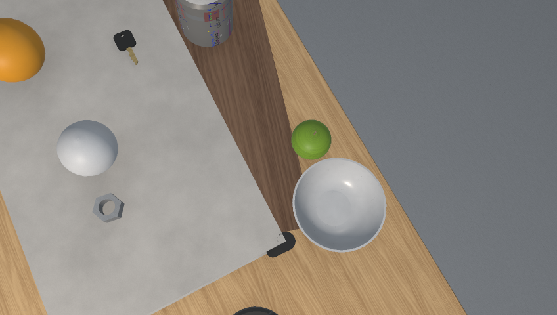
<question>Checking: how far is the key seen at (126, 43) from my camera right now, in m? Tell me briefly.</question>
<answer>0.497m or so.</answer>
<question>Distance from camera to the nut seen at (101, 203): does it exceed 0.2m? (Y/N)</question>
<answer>Y</answer>
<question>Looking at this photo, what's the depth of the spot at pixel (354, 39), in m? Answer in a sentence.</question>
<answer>I'd say 1.480m.</answer>
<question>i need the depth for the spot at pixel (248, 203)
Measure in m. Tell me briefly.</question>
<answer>0.464m from the camera.</answer>
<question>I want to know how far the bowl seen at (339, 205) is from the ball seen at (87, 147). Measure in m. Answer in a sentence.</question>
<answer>They're about 0.391m apart.</answer>
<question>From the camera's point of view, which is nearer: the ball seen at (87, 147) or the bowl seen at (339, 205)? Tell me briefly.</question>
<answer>Going with the ball.</answer>
